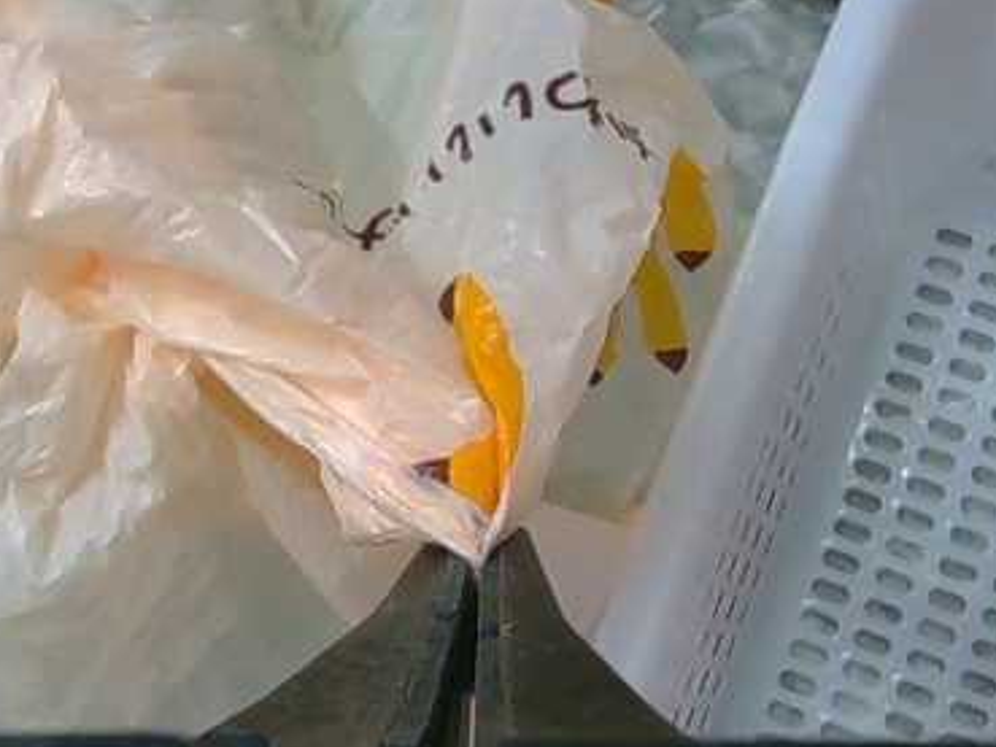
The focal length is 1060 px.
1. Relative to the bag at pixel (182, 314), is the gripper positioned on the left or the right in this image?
Right.
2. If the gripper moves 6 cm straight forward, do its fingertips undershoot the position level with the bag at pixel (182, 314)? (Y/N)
N.
